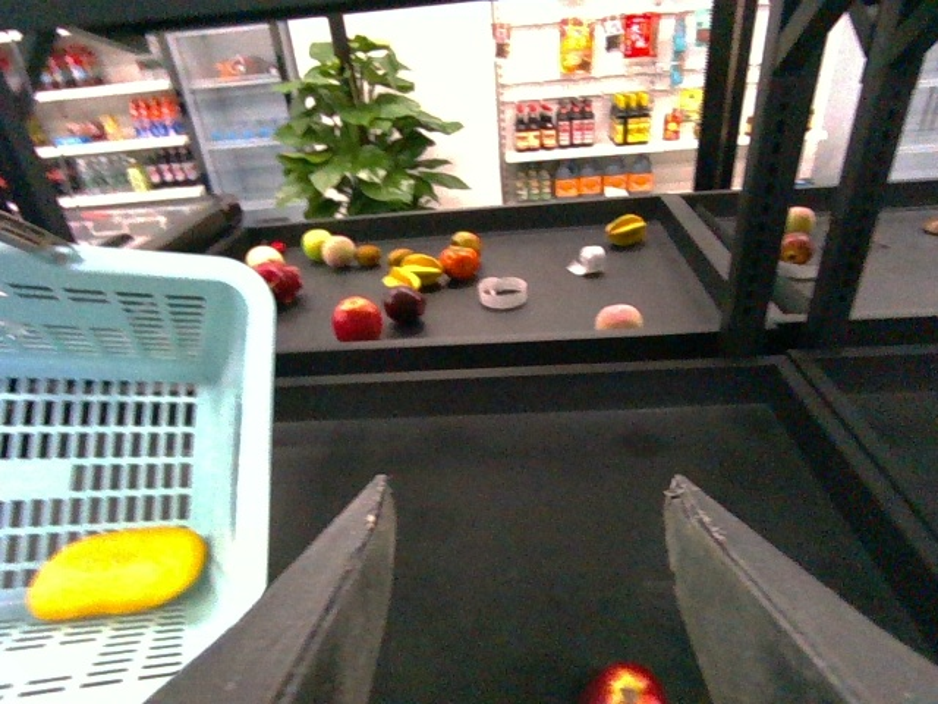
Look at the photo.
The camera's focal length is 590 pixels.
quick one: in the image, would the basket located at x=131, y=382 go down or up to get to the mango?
down

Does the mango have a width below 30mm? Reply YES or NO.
NO

